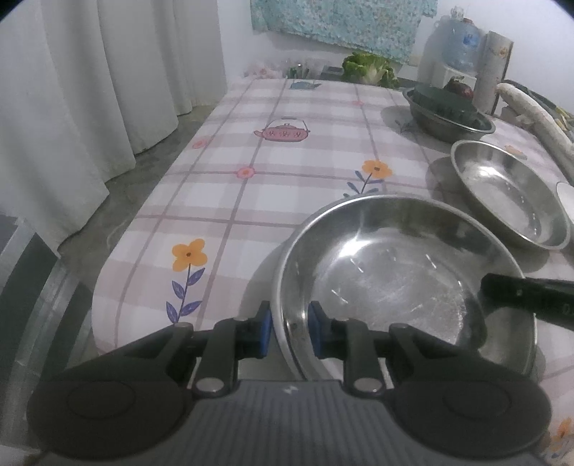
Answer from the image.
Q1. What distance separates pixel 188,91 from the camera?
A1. 145.2 centimeters

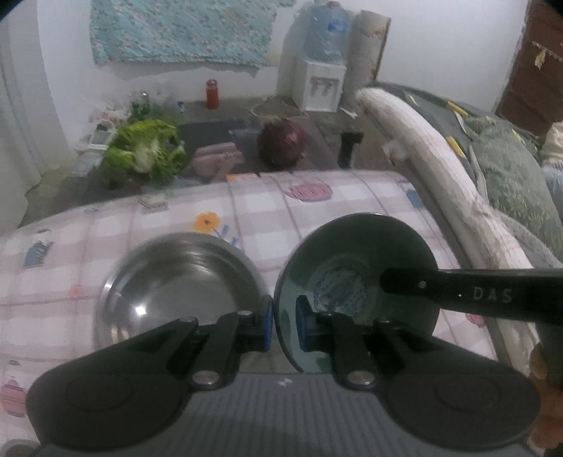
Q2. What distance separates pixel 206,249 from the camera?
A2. 26.5 centimeters

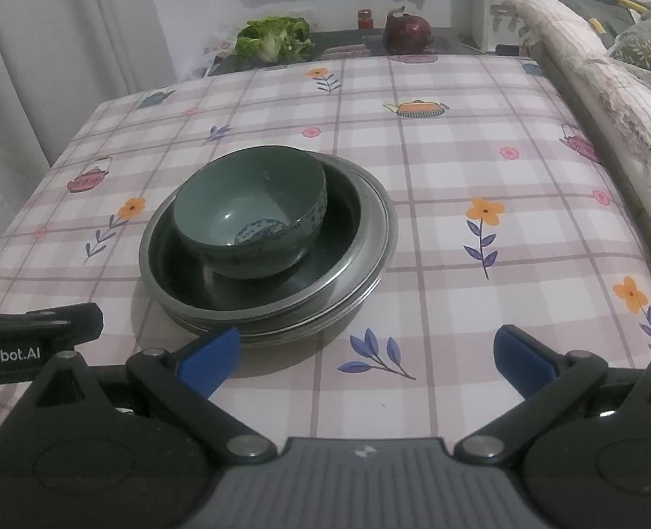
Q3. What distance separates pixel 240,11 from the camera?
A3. 191.6 centimeters

